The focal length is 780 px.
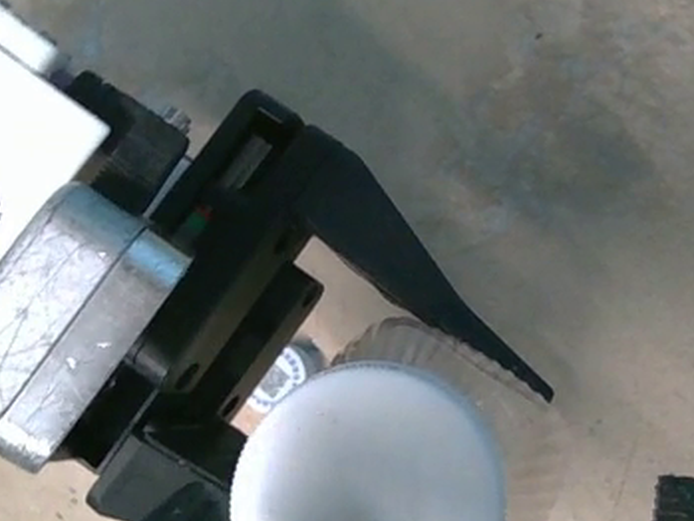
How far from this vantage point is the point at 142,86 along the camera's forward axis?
0.385 meters

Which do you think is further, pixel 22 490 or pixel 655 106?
pixel 22 490

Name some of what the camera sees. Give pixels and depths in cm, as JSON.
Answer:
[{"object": "white cap", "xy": [368, 512], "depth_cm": 10.9}]

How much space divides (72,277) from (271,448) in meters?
0.041

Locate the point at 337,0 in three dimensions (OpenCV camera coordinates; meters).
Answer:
(-0.004, -0.121, 0.365)

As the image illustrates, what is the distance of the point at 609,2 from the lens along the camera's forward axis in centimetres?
32.8

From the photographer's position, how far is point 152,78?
0.384m

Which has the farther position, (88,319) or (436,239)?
(436,239)

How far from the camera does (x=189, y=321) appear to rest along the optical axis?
0.600 ft

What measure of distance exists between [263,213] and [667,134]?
0.660ft

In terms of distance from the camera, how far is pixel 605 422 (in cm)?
29.4

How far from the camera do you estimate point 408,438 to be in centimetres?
11.0

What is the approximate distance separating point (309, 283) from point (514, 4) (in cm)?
18.4

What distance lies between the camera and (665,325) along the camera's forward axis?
11.63 inches

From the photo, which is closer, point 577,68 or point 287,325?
point 287,325

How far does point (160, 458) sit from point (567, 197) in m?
0.202

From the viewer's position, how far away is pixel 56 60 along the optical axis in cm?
13.4

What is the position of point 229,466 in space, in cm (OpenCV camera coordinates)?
(-2.9, 5.1, 19.7)
